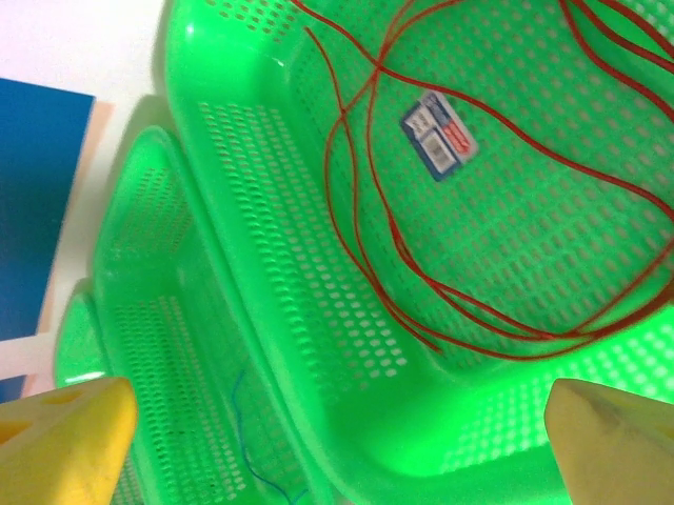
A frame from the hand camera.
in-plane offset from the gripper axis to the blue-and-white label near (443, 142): Right: 6.5 cm and up: 1.7 cm
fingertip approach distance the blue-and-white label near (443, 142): 19.6 cm
